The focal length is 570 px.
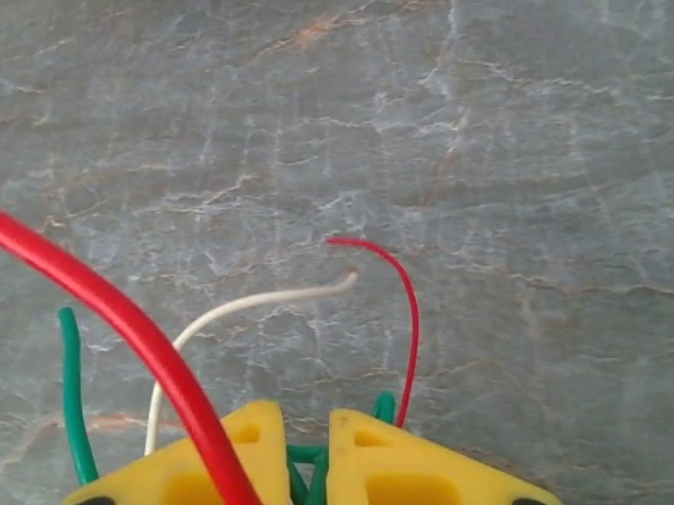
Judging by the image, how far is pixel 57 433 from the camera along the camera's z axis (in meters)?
0.219

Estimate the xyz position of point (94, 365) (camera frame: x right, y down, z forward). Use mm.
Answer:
(-97, 45, 223)

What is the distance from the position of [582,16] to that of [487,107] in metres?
0.046

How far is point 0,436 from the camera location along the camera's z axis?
0.229 m

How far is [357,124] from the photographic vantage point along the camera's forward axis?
0.710 feet

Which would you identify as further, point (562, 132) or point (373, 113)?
point (373, 113)

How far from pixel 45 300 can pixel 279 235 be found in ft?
0.381

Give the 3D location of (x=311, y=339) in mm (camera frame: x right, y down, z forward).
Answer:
(-9, 29, 194)

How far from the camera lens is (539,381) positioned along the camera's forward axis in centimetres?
16.4

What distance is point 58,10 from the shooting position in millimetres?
323

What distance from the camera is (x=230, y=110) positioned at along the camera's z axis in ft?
0.798

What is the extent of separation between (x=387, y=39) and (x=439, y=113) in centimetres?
4.4

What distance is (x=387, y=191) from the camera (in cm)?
20.2

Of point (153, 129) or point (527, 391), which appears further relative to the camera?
point (153, 129)

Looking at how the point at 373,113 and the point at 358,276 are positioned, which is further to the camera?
the point at 373,113

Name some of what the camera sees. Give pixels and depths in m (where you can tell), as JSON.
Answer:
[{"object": "grey table", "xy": [494, 100], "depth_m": 0.199}, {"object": "cables", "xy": [104, 302]}]

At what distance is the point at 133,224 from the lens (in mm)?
241

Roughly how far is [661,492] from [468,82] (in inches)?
5.47
